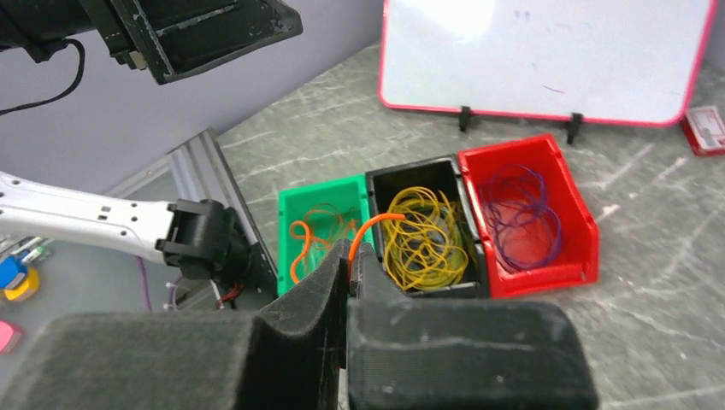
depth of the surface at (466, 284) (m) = 0.428
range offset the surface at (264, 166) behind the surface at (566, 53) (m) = 0.138
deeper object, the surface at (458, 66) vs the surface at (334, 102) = surface at (334, 102)
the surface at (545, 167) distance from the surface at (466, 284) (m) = 0.182
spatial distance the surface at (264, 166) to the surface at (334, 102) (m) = 0.171
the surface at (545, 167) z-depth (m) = 0.467
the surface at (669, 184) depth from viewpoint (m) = 0.478
